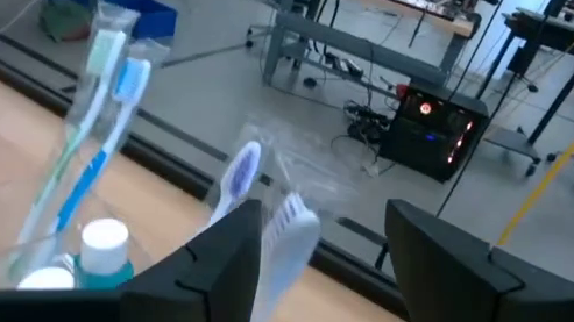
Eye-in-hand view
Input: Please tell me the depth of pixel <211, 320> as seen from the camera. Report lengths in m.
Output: 0.061 m
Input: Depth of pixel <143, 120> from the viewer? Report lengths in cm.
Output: 203.7 cm
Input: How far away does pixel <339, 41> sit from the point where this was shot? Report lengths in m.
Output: 2.483 m
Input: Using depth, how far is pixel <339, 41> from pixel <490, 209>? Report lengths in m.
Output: 1.395 m
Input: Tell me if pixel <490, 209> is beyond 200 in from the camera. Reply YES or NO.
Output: NO
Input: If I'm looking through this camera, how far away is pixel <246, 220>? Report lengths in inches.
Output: 3.5 in
